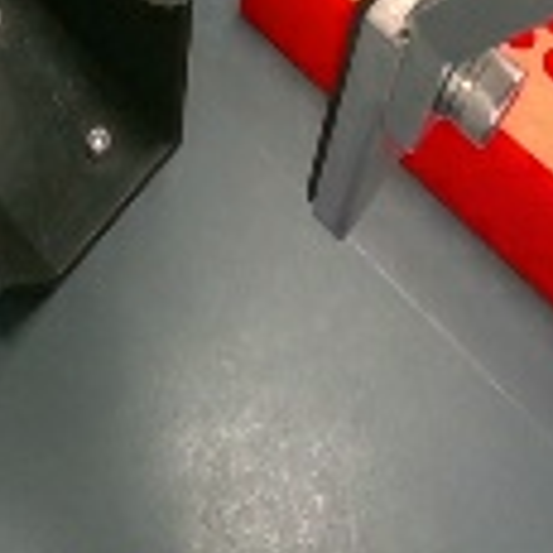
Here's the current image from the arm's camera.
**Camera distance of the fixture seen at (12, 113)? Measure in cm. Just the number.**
32.1

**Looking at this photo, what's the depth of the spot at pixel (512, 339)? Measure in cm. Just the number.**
33.3

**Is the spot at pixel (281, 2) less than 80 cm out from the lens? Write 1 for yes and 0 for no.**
1

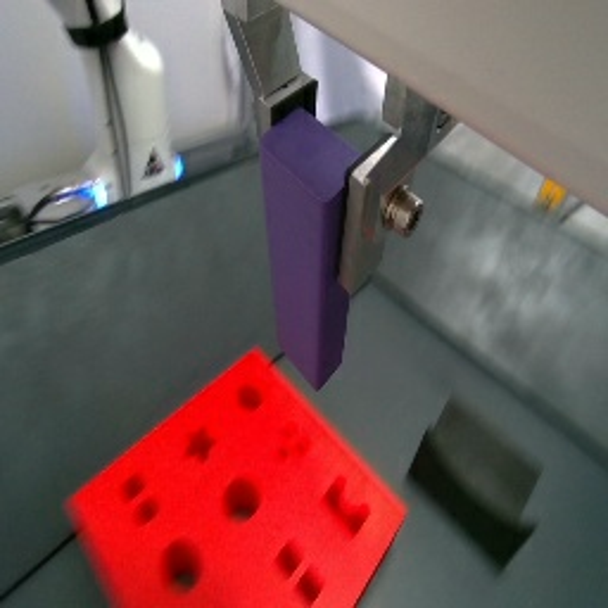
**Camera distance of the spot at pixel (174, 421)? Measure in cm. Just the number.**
40.2

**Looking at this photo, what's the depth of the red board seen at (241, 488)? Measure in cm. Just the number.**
38.3

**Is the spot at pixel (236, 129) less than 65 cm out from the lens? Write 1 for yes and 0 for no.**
0

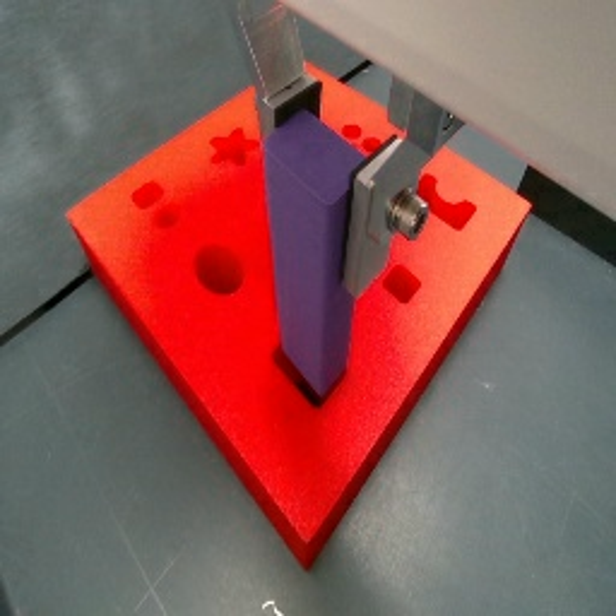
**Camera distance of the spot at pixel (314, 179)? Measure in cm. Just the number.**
11.2

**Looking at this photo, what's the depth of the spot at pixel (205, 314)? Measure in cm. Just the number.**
21.7

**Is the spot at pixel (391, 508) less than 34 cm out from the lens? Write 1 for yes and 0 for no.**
1

